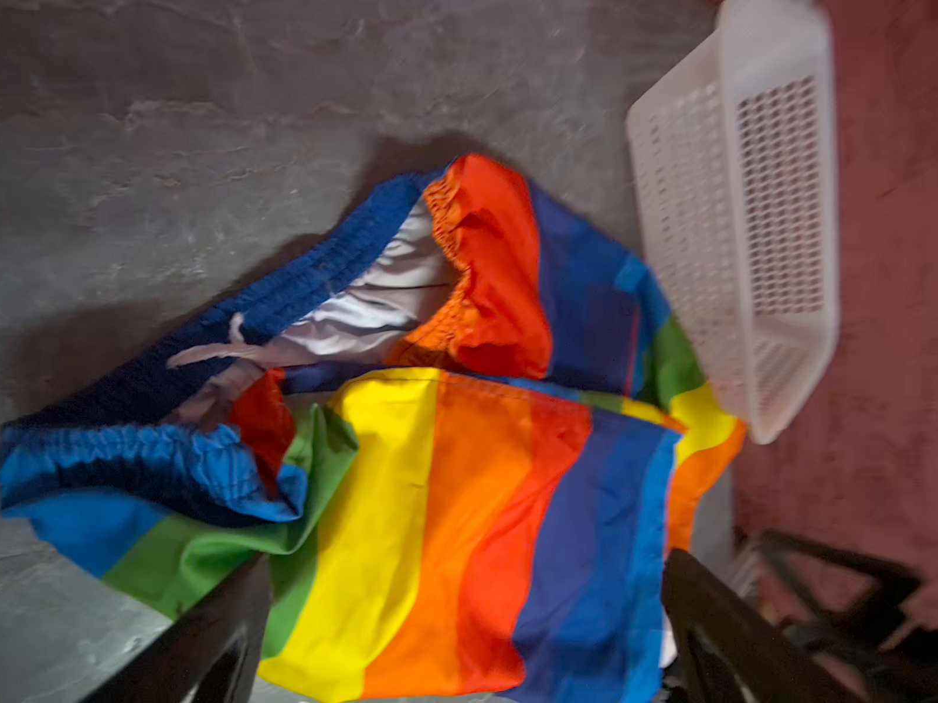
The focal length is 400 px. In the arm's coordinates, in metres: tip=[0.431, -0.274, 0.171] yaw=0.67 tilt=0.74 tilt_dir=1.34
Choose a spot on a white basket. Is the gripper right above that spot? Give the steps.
White basket: at (731, 128)
Spot straight below the gripper: (330, 467)
Gap right in the picture ≈ 0.280 m
Gap up in the picture ≈ 0.195 m
Picture right, in the arm's axes = (cos(yaw), sin(yaw)) = (cos(0.67), sin(0.67)) = (0.784, 0.621)
Picture up, in the arm's axes = (-sin(yaw), cos(yaw)) = (-0.621, 0.784)
Move = gap right × picture right + gap up × picture up = 0.280 × (0.784, 0.621) + 0.195 × (-0.621, 0.784) = (0.098, 0.327) m
Goal = tip + move = (0.431, -0.274) + (0.098, 0.327) = (0.529, 0.053) m
Distance to move = √(0.098² + 0.327²) = 0.341 m
Lined up (within 0.02 m)? 0.341 ≥ 0.02, so no
